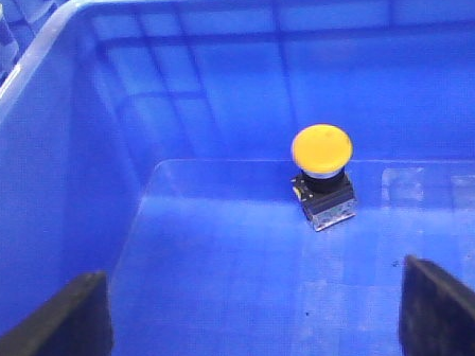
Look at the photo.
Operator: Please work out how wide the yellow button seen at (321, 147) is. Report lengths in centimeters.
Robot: Side to side, the width of the yellow button seen at (321, 147) is about 3.6 cm.
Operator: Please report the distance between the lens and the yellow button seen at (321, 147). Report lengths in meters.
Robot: From where the picture was taken, the yellow button seen at (321, 147) is about 0.315 m away.
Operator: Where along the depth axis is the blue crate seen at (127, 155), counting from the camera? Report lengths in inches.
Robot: The z-distance from the camera to the blue crate seen at (127, 155) is 15.4 in.
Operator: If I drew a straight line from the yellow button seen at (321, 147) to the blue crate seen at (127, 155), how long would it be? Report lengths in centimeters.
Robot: In the real scene, the yellow button seen at (321, 147) and the blue crate seen at (127, 155) are separated by 15.6 cm, point to point.
